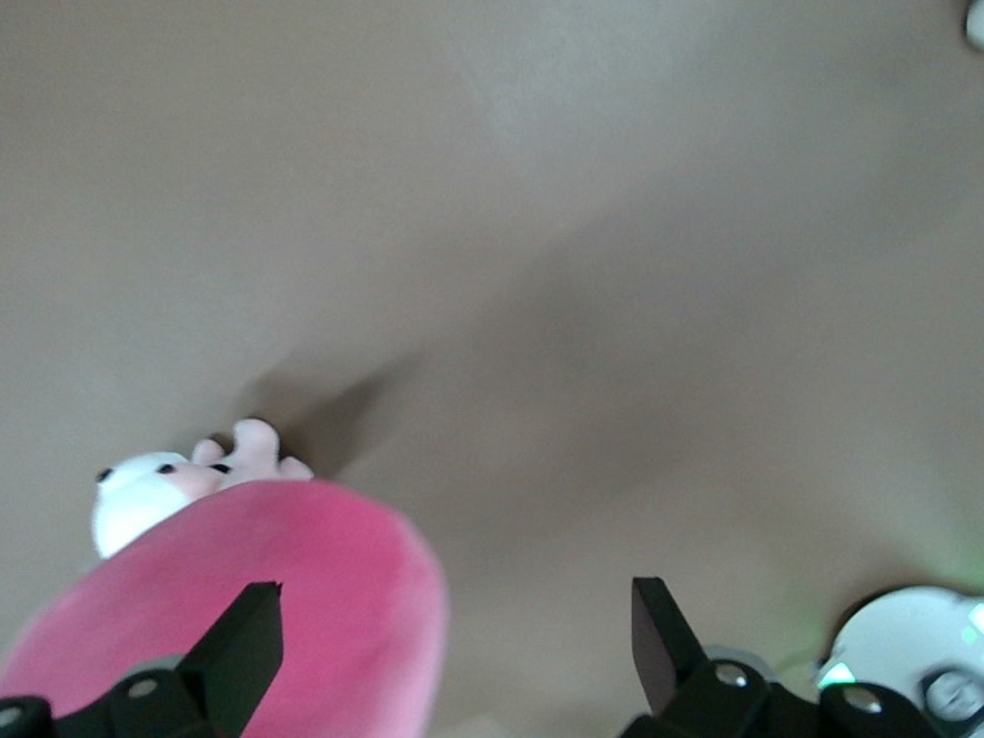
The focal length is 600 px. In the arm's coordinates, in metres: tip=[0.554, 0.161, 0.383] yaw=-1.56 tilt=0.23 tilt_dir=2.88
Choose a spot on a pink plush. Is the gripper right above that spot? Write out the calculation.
Pink plush: at (363, 600)
Spot straight below the gripper: (505, 293)
Gap right in the image ≈ -0.031 m
Gap up in the image ≈ -0.020 m
Image right, in the arm's axes = (cos(yaw), sin(yaw)) = (cos(-1.56), sin(-1.56)) = (0.011, -1.000)
Image up, in the arm's axes = (-sin(yaw), cos(yaw)) = (1.000, 0.011)
Move = gap right × image right + gap up × image up = -0.031 × (0.011, -1.000) + (-0.020) × (1.000, 0.011) = (-0.020, 0.031) m
New position = tip + move = (0.554, 0.161) + (-0.020, 0.031) = (0.534, 0.192) m
Length of the move = √((-0.020)² + 0.031²) = 0.037 m
Lined up (within 0.02 m)? 0.037 ≥ 0.02, so no
